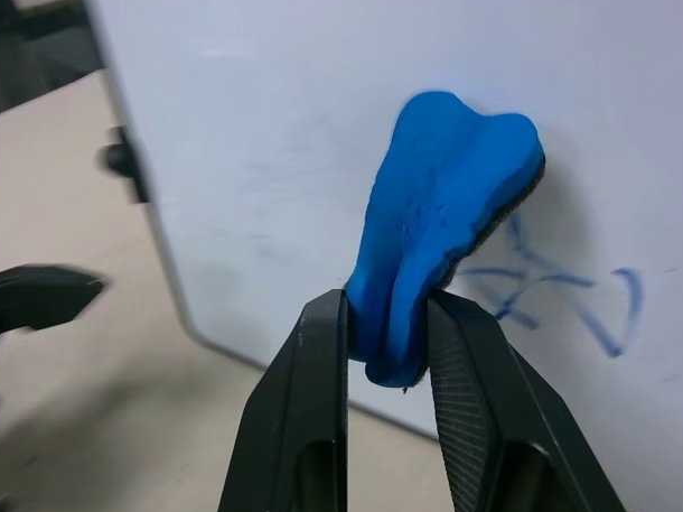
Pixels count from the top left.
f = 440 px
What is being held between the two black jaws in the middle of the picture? A blue whiteboard eraser.
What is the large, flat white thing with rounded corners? It is a whiteboard.
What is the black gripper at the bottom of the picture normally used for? It is used to grasp and hold objects so they can be picked up or moved.
How far does the point at (633, 318) lie from the point of view of this shot? (Unit: cm) Just the number. 12.1
